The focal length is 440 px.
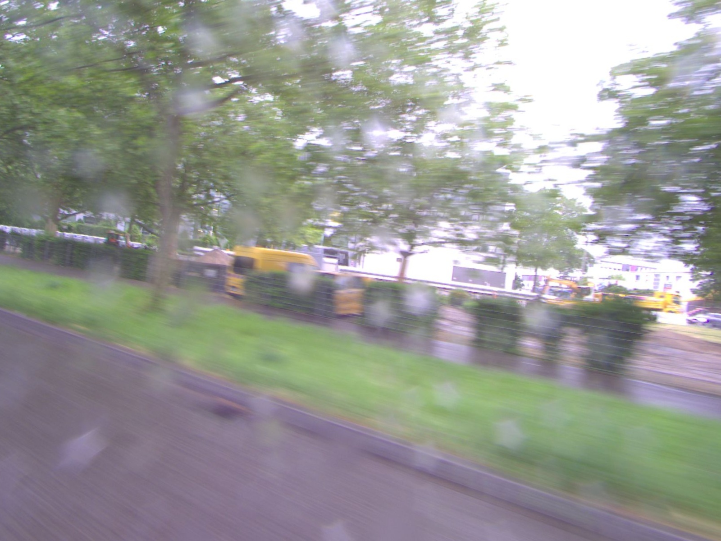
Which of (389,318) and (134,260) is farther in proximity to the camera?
(134,260)

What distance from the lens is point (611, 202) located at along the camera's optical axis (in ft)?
36.1

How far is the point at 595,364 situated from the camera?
37.4ft

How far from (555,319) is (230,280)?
13.4 meters

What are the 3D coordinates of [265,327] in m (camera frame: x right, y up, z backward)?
(-2.02, -1.17, -9.36)

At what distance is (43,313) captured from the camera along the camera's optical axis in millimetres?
7882

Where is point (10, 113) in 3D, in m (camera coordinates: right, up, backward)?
(-13.34, 5.74, -16.91)

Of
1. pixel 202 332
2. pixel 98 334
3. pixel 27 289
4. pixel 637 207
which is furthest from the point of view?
pixel 637 207

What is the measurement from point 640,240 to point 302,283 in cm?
1215

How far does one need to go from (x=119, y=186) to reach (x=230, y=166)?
17.5ft

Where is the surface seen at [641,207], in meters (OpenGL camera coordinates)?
(7.54, 1.62, -12.12)

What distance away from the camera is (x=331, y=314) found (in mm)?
16122

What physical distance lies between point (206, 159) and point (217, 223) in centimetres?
1267

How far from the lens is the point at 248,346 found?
293 inches

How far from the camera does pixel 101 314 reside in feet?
25.7

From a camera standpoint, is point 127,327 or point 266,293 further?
point 266,293

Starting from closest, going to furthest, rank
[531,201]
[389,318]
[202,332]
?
1. [202,332]
2. [389,318]
3. [531,201]

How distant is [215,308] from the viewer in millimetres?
11525

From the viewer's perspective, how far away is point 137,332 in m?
7.08

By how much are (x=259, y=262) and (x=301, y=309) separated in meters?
3.86

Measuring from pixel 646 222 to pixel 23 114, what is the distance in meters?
21.7

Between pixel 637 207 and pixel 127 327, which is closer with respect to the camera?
pixel 127 327

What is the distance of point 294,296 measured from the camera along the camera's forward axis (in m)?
16.4
